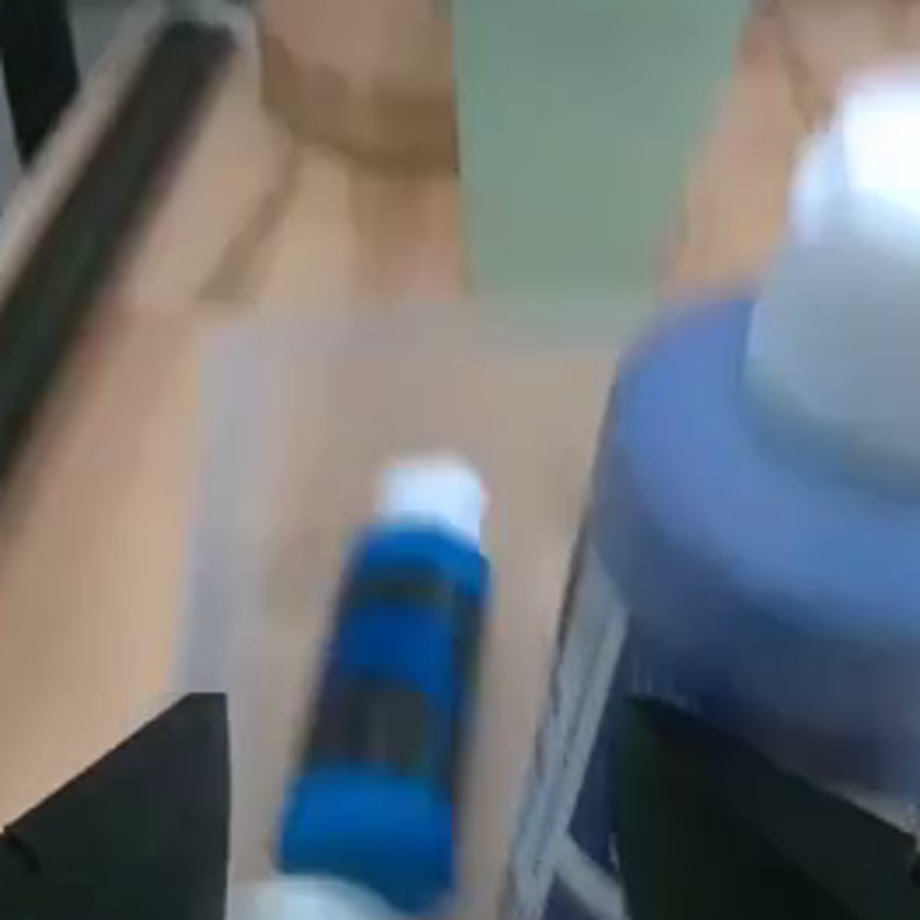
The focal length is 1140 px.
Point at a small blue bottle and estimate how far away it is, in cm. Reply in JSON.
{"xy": [393, 697], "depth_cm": 21.1}
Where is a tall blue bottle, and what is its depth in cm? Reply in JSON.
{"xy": [865, 610], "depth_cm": 8.9}
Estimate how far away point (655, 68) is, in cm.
27.6
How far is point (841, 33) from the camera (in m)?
0.48
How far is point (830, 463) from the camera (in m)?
0.09
